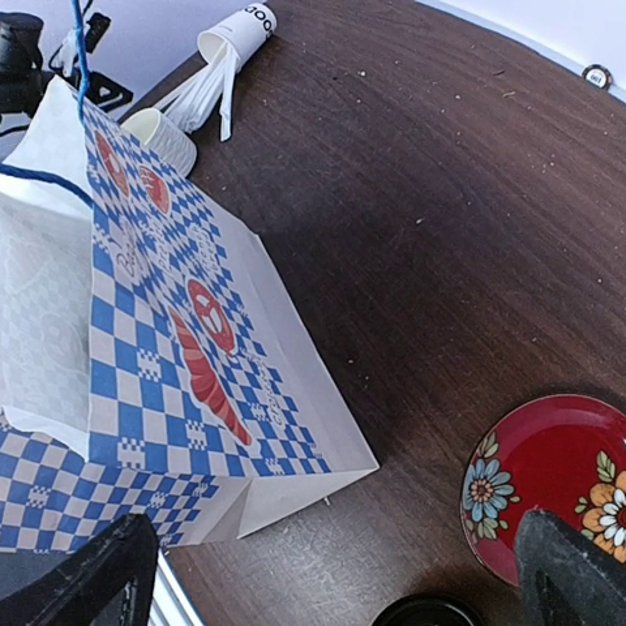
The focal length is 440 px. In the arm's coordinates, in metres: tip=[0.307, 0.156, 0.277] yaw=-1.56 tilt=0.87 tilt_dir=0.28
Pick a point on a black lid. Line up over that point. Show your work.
Black lid: pixel (424, 609)
Spot straight below the gripper: (436, 504)
Error right in the image: about -0.008 m
Error up in the image: about -0.081 m
Image right, in the arm's axes = (cos(yaw), sin(yaw)) = (cos(-1.56), sin(-1.56)) = (0.011, -1.000)
Image up, in the arm's axes = (-sin(yaw), cos(yaw)) = (1.000, 0.011)
Move = error right * image right + error up * image up = -0.008 * (0.011, -1.000) + (-0.081) * (1.000, 0.011) = (-0.081, 0.007) m
New position = tip + move = (0.307, 0.156) + (-0.081, 0.007) = (0.226, 0.163) m
Distance to move = sqrt((-0.081)^2 + 0.007^2) = 0.081 m
Lined up before moving (within 0.02 m)? 0.081 >= 0.02, so no
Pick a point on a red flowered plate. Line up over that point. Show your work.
Red flowered plate: pixel (564, 455)
Spot straight below the gripper: (436, 504)
Error right in the image: about 0.104 m
Error up in the image: about 0.027 m
Image right, in the arm's axes = (cos(yaw), sin(yaw)) = (cos(-1.56), sin(-1.56)) = (0.011, -1.000)
Image up, in the arm's axes = (-sin(yaw), cos(yaw)) = (1.000, 0.011)
Move = error right * image right + error up * image up = 0.104 * (0.011, -1.000) + 0.027 * (1.000, 0.011) = (0.028, -0.104) m
New position = tip + move = (0.307, 0.156) + (0.028, -0.104) = (0.335, 0.052) m
Distance to move = sqrt(0.028^2 + (-0.104)^2) = 0.108 m
Lined up before moving (within 0.02 m)? 0.108 >= 0.02, so no
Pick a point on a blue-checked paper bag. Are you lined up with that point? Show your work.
Blue-checked paper bag: pixel (213, 427)
Spot straight below the gripper: (436, 504)
Error right in the image: about -0.071 m
Error up in the image: about 0.040 m
Image right, in the arm's axes = (cos(yaw), sin(yaw)) = (cos(-1.56), sin(-1.56)) = (0.011, -1.000)
Image up, in the arm's axes = (-sin(yaw), cos(yaw)) = (1.000, 0.011)
Move = error right * image right + error up * image up = -0.071 * (0.011, -1.000) + 0.040 * (1.000, 0.011) = (0.039, 0.071) m
New position = tip + move = (0.307, 0.156) + (0.039, 0.071) = (0.346, 0.227) m
Distance to move = sqrt(0.039^2 + 0.071^2) = 0.081 m
Lined up (within 0.02 m)? 0.081 >= 0.02, so no
